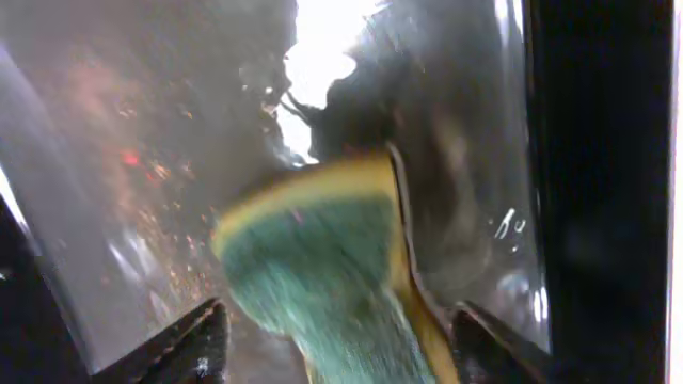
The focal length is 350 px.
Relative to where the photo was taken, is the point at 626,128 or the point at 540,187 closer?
the point at 626,128

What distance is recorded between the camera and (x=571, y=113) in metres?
0.090

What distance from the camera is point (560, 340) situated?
0.117 metres

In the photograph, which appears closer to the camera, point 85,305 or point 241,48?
point 241,48

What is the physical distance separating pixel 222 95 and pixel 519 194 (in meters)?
0.098

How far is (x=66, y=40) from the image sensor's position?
106mm

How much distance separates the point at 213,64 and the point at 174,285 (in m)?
0.079

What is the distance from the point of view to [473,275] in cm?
11.8

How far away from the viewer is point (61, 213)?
0.120 m

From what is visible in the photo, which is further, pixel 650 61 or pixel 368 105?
pixel 368 105

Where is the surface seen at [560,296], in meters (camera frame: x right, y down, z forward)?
(0.072, 0.034, 0.111)

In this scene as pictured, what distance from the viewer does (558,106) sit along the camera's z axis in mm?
93

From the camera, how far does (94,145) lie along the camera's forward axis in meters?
0.114

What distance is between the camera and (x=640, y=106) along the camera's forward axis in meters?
0.070

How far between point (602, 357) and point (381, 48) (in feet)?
0.367

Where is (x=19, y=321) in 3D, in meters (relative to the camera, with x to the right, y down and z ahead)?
(-0.109, 0.045, 0.117)

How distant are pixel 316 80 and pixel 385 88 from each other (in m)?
0.021

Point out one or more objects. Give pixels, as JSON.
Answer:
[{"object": "sponge", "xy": [321, 256]}]
